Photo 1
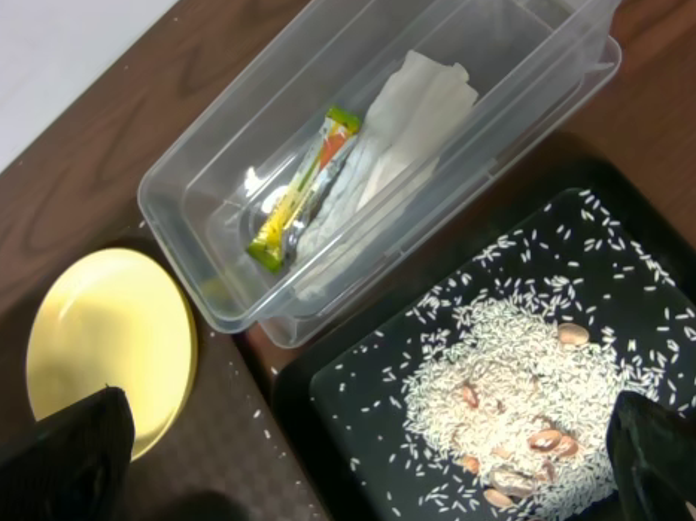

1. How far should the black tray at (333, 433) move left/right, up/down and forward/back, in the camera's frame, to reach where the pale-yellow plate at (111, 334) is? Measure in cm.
20.7 cm left; 6.0 cm up; 8.2 cm forward
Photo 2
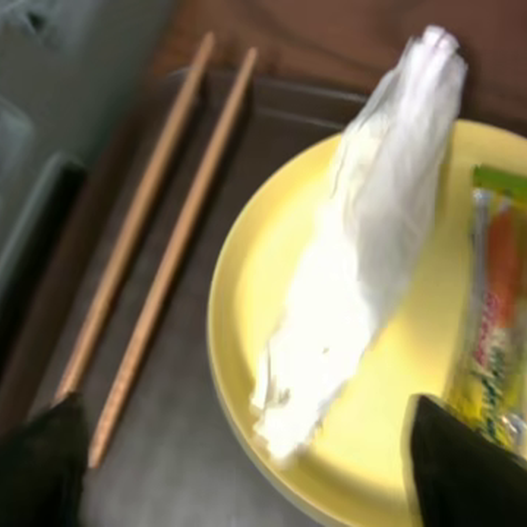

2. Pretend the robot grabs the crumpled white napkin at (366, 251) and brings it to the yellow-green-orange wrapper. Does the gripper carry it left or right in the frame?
right
